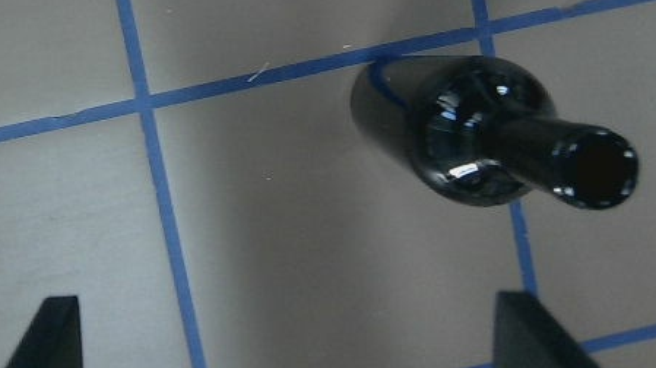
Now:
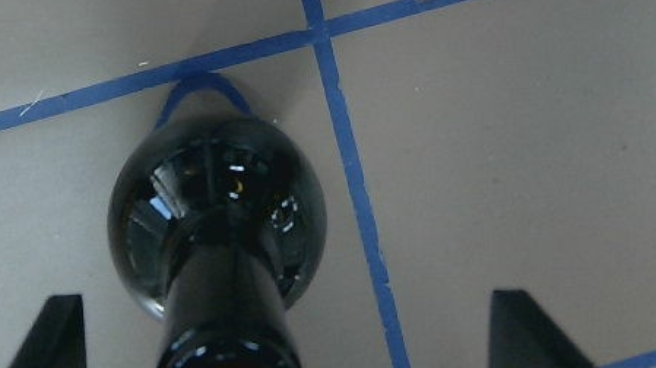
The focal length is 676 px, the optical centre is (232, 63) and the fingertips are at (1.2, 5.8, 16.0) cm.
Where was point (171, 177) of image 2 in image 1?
[455, 98]
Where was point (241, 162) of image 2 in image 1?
[503, 83]
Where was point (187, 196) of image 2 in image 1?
[472, 106]
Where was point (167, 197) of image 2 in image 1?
[454, 110]
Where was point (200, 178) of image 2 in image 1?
[476, 95]
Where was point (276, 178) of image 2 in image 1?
[530, 95]
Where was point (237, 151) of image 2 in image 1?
[497, 76]
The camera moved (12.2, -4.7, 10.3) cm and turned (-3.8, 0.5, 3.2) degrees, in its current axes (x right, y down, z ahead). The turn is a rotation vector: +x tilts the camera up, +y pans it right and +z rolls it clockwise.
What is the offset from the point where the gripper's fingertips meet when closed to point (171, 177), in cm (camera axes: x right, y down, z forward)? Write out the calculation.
In image 1: (455, 98)
Lens distortion: small
Corrected for the turn = (455, 98) rotated by (3.8, -0.5, -3.2) degrees = (449, 41)
Parallax in x = 449 - 171 = 278 px
Pixels from centre = 449 - 232 = 217 px
Depth = (focal length * move right - pixels from centre * move ahead) / parallax = (676 * 12.2 - 217 * 10.3) / 278 = (8247.2 - 2235.1) / 278 = 6012.1 / 278 = 21.6 cm
Right of the camera = (x - centre x) * depth / focal length = (171 - 232) * 21.6 / 676 = -1.9 cm
Down from the camera = (y - centre y) * depth / focal length = (177 - 63) * 21.6 / 676 = 3.6 cm
Offset = (right, down, depth) - fingertips = (-1.9, 3.6, 21.6) - (1.2, 5.8, 16.0) = (-3.1, -2.2, 5.6) cm
Is that point where the fingertips would close? no
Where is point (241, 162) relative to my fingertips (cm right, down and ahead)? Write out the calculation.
In image 1: (503, 83)
Lens distortion: small
Corrected for the turn = (503, 83) rotated by (3.8, -0.5, -3.2) degrees = (496, 23)
Parallax in x = 496 - 241 = 255 px
Pixels from centre = 496 - 232 = 264 px
Depth = (focal length * move right - pixels from centre * move ahead) / parallax = (676 * 12.2 - 264 * 10.3) / 255 = (8247.2 - 2719.2) / 255 = 5528 / 255 = 21.7 cm
Right of the camera = (x - centre x) * depth / focal length = (241 - 232) * 21.7 / 676 = 0.3 cm
Down from the camera = (y - centre y) * depth / focal length = (162 - 63) * 21.7 / 676 = 3.2 cm
Offset = (right, down, depth) - fingertips = (0.3, 3.2, 21.7) - (1.2, 5.8, 16.0) = (-0.9, -2.6, 5.7) cm
Is that point where the fingertips would close? no
